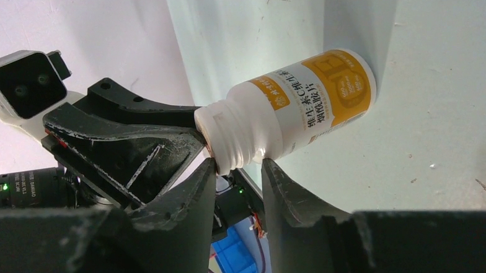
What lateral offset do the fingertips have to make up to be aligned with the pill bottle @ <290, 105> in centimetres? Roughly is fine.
right: 3 cm
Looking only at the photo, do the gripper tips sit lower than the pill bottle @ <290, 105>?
yes
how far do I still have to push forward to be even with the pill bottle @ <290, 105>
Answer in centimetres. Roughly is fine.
about 2 cm
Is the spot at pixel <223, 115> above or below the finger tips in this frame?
above
